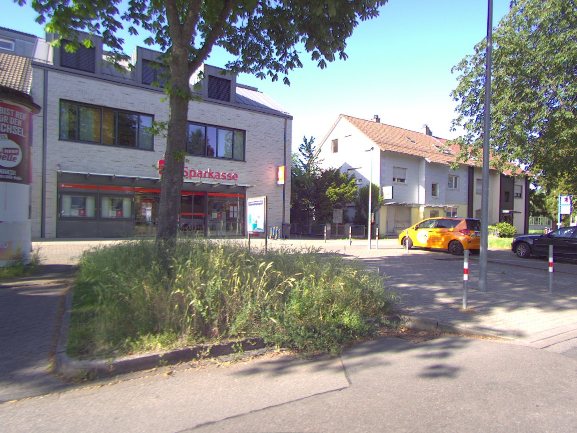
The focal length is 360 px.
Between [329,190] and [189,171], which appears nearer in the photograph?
[189,171]

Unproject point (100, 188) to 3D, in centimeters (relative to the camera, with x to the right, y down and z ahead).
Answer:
(-909, -130, 1717)

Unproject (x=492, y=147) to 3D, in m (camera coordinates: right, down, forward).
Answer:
(10.53, -3.42, 18.31)

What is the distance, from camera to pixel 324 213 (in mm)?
25999

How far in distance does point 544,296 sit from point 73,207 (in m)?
18.2

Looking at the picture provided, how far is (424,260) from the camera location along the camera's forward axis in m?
12.2

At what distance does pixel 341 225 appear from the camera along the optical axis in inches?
1013

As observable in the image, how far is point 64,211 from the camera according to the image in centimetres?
1649

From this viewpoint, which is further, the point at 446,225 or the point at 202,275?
the point at 446,225

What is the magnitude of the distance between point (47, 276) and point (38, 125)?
1118cm

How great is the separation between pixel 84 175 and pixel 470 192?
32.7 metres

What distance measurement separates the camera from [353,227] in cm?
2904

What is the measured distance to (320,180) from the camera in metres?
25.1

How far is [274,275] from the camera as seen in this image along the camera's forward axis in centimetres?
589

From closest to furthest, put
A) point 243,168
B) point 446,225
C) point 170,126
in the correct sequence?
point 170,126
point 446,225
point 243,168

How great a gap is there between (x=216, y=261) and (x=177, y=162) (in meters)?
2.50

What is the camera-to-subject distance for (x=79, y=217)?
16710 millimetres

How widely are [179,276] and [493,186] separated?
39.0m

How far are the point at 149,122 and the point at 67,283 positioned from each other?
3.61m

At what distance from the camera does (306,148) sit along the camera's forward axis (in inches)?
1073

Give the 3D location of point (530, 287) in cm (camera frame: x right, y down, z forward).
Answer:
(554, 155, 811)

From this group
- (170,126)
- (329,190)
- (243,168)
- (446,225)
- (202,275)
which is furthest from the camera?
(329,190)

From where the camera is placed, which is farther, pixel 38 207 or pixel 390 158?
pixel 390 158
